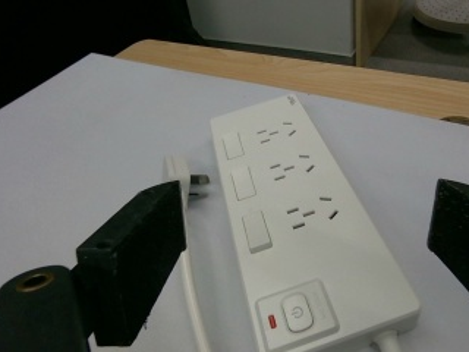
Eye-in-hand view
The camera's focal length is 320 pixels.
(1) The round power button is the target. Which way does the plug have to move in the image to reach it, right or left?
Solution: right
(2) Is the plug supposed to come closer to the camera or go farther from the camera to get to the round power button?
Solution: closer
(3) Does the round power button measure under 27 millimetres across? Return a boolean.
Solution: True
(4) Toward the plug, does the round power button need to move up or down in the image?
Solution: up
